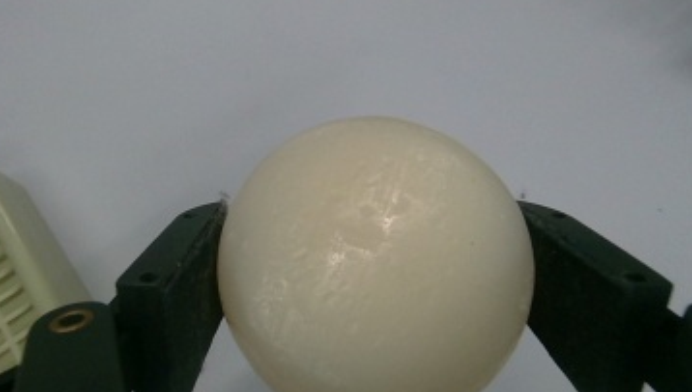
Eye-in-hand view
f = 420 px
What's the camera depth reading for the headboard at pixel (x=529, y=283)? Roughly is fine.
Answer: There isn't a headboard in this view.
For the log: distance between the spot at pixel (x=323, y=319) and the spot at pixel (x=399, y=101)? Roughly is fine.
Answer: Looks like 0.18 m.
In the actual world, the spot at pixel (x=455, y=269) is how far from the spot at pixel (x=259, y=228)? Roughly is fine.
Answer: About 0.04 m.
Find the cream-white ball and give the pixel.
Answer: (x=374, y=267)
